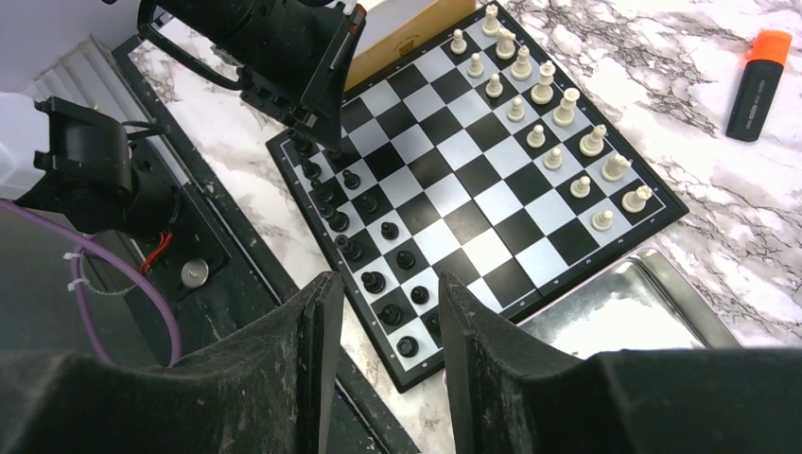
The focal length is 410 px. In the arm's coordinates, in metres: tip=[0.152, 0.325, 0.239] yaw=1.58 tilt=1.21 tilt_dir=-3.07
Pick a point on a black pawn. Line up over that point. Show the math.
Black pawn: at (346, 245)
Spot straight below the gripper: (439, 332)
Error right in the image ~ -0.078 m
Error up in the image ~ 0.076 m
Image right, in the arm's axes = (cos(yaw), sin(yaw)) = (cos(1.58), sin(1.58)) = (-0.009, 1.000)
Image up, in the arm's axes = (-sin(yaw), cos(yaw)) = (-1.000, -0.009)
Move = error right * image right + error up * image up = -0.078 * (-0.009, 1.000) + 0.076 * (-1.000, -0.009) = (-0.075, -0.079) m
Target = tip + move = (0.152, 0.325) + (-0.075, -0.079) = (0.077, 0.246) m
Length of the move = sqrt((-0.075)**2 + (-0.079)**2) = 0.109 m
Lined up already (within 0.02 m)? 0.109 >= 0.02, so no
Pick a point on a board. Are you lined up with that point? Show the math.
Board: at (488, 217)
Spot straight below the gripper: (439, 332)
Error right in the image ~ 0.047 m
Error up in the image ~ 0.097 m
Image right, in the arm's axes = (cos(yaw), sin(yaw)) = (cos(1.58), sin(1.58)) = (-0.009, 1.000)
Image up, in the arm's axes = (-sin(yaw), cos(yaw)) = (-1.000, -0.009)
Move = error right * image right + error up * image up = 0.047 * (-0.009, 1.000) + 0.097 * (-1.000, -0.009) = (-0.097, 0.046) m
Target = tip + move = (0.152, 0.325) + (-0.097, 0.046) = (0.055, 0.371) m
Length of the move = sqrt((-0.097)**2 + 0.046**2) = 0.107 m
Lined up (within 0.02 m)? 0.107 >= 0.02, so no
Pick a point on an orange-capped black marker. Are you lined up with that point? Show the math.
Orange-capped black marker: at (764, 68)
Spot straight below the gripper: (439, 332)
Error right in the image ~ 0.294 m
Error up in the image ~ 0.215 m
Image right, in the arm's axes = (cos(yaw), sin(yaw)) = (cos(1.58), sin(1.58)) = (-0.009, 1.000)
Image up, in the arm's axes = (-sin(yaw), cos(yaw)) = (-1.000, -0.009)
Move = error right * image right + error up * image up = 0.294 * (-0.009, 1.000) + 0.215 * (-1.000, -0.009) = (-0.218, 0.292) m
Target = tip + move = (0.152, 0.325) + (-0.218, 0.292) = (-0.066, 0.617) m
Length of the move = sqrt((-0.218)**2 + 0.292**2) = 0.364 m
Lined up (within 0.02 m)? 0.364 >= 0.02, so no
